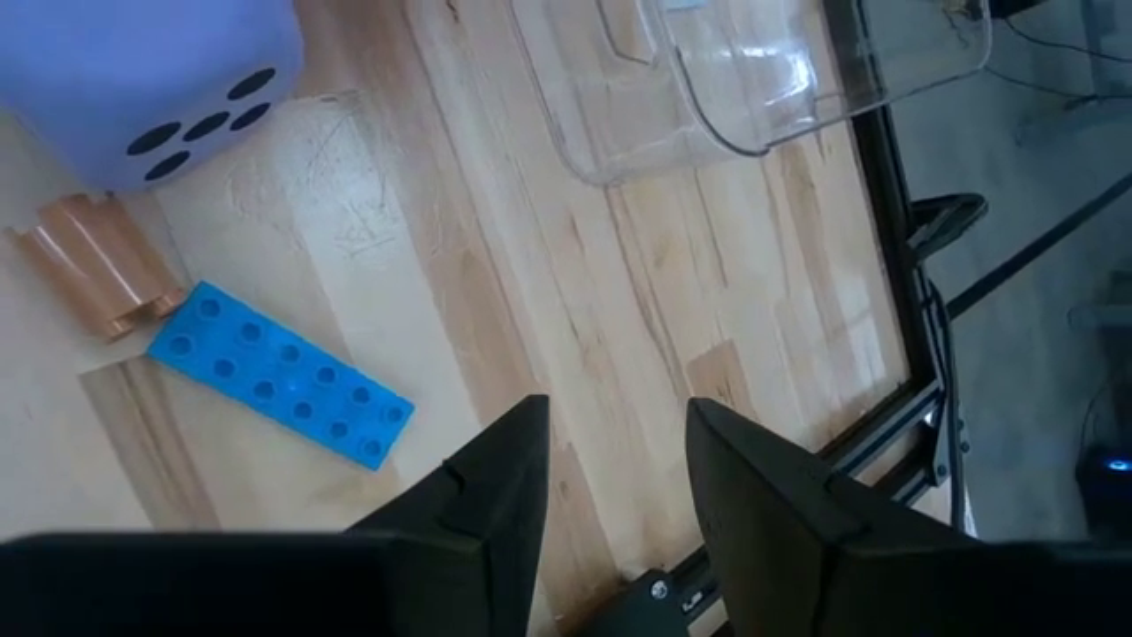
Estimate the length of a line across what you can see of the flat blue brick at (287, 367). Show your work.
Real size: about 3.2 cm
Edge pixels: (261, 413), (303, 339)
Size in pixels = sqrt((303 - 261)^2 + (413 - 339)^2) = 85 px
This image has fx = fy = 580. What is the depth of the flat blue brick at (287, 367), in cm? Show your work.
Depth = focal length * real size / size in pixels = 580 * 3.2 / 85 = 21.8 cm
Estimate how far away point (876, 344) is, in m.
0.450
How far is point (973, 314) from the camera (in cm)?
224.0
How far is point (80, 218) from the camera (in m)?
0.181
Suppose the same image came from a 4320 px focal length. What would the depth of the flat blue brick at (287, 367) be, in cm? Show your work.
Depth = focal length * real size / size in pixels = 4320 * 3.2 / 85 = 162.6 cm
